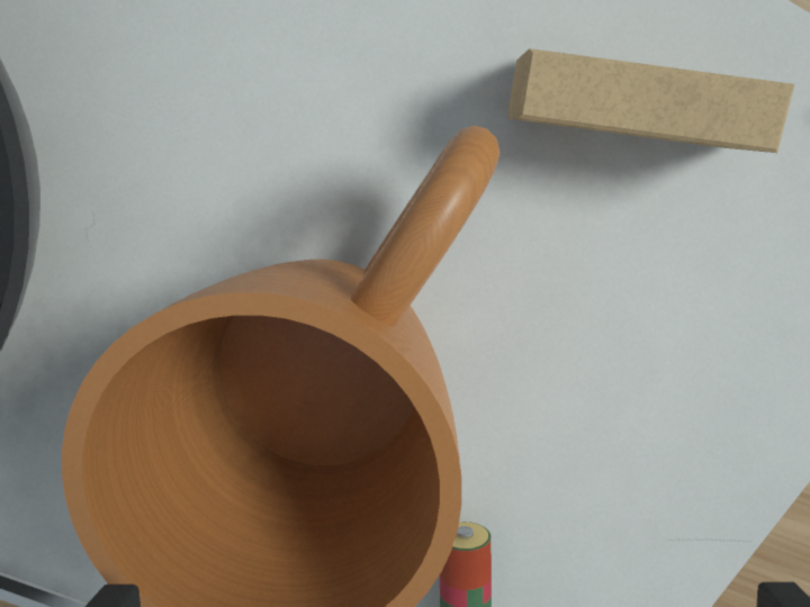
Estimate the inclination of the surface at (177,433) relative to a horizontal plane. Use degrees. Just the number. 83
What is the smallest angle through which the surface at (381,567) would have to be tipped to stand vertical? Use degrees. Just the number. 3
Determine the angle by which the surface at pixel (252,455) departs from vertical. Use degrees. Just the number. 9
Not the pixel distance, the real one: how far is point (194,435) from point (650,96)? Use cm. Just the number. 13
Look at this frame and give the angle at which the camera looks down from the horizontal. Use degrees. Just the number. 76
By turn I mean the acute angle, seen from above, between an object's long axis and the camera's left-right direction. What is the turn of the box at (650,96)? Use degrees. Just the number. 8
